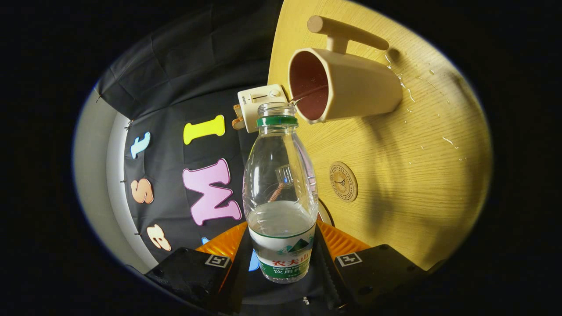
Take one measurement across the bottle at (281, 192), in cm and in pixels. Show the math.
True size ≈ 5.8 cm
Edges: (243, 192), (316, 192)
Apparent size = 316 − 243 = 73 px
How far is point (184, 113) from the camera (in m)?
0.77
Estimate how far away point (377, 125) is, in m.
0.16
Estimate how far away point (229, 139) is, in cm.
73.1
